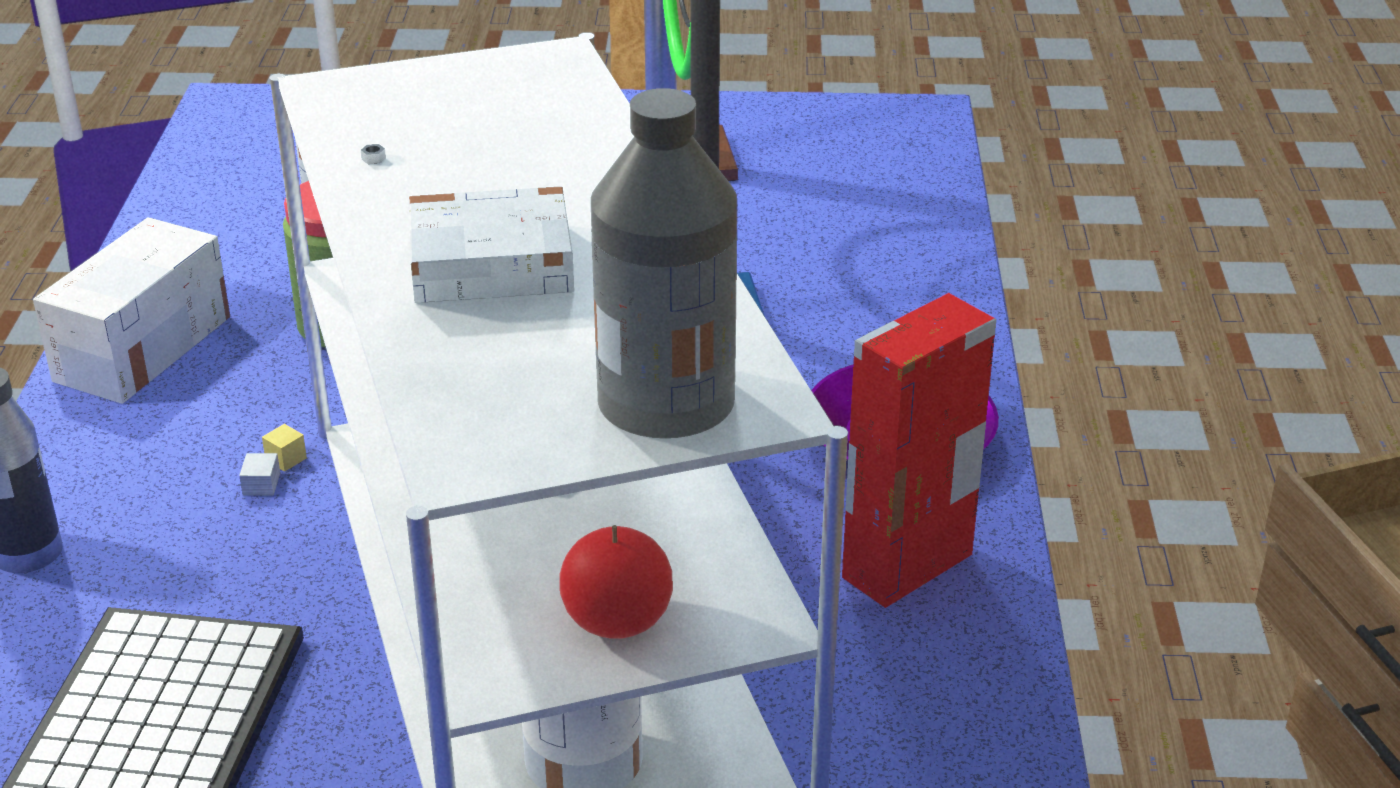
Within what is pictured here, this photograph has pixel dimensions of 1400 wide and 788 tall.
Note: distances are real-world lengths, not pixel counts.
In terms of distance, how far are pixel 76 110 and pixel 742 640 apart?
6.801ft

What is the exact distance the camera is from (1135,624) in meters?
2.68

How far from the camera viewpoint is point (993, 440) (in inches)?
56.84

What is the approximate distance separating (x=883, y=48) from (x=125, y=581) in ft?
10.08

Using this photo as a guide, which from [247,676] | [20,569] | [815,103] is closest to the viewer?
[247,676]

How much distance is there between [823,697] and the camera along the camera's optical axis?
3.476 feet

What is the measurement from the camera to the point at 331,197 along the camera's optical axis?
1154 mm

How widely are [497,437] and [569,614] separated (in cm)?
12.7

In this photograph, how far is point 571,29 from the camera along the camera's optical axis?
4.24m

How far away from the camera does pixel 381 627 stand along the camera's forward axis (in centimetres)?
126.8

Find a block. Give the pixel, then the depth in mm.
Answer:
(259, 474), 1380 mm

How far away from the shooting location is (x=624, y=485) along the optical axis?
1.16 m

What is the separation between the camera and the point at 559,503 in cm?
114.6

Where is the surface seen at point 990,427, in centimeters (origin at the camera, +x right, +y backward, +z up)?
(20.9, -142.3, -2.4)

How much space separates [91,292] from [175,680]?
0.38m

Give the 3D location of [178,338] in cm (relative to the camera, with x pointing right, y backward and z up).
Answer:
(-40.2, -152.3, 4.3)

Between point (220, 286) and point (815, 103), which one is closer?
point (220, 286)

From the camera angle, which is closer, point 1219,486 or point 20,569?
point 20,569
